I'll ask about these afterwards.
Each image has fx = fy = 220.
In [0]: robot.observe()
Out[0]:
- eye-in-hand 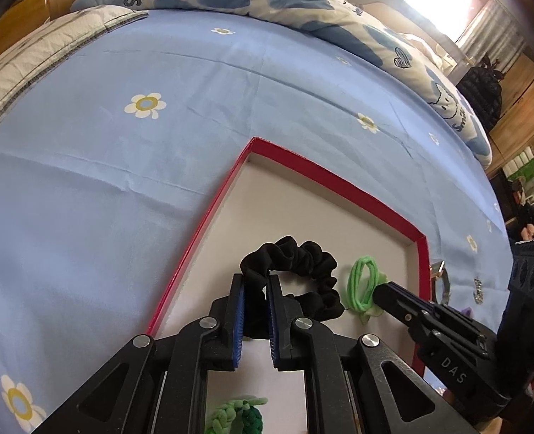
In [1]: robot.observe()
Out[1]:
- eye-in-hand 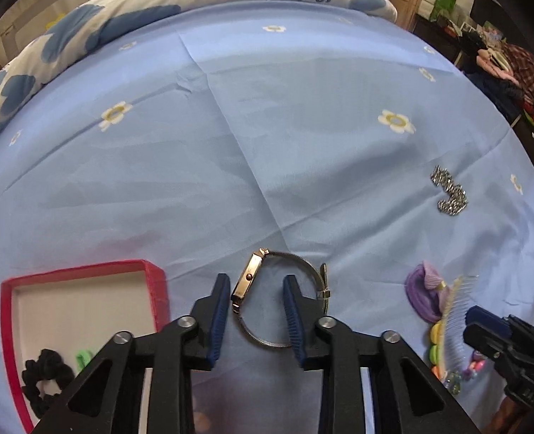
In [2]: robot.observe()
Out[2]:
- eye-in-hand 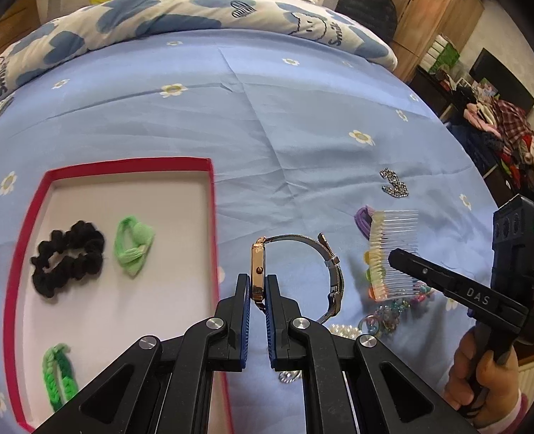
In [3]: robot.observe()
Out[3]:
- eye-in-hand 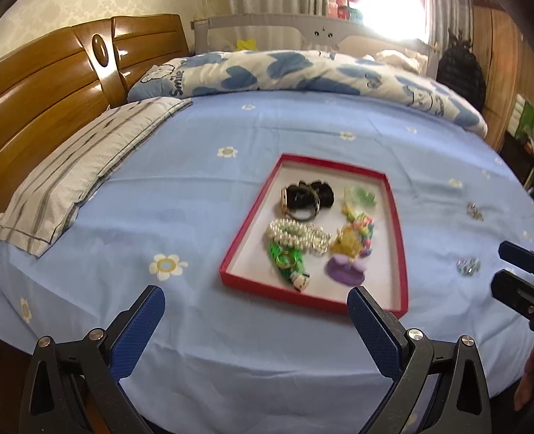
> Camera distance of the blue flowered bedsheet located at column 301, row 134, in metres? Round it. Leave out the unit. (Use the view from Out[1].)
0.18
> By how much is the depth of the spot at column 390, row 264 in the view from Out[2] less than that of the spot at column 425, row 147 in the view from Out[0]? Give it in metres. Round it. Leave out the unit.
0.20
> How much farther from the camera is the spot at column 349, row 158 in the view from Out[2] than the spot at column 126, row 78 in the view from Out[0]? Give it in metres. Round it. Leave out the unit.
0.11
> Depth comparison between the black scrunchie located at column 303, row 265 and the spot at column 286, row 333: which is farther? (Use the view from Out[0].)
black scrunchie located at column 303, row 265
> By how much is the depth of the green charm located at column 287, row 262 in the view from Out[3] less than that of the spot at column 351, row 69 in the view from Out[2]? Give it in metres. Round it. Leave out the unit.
0.35
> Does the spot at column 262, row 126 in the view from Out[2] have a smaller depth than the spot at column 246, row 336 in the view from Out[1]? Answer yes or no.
no
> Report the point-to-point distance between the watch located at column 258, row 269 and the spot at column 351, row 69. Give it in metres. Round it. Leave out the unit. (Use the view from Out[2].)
0.80
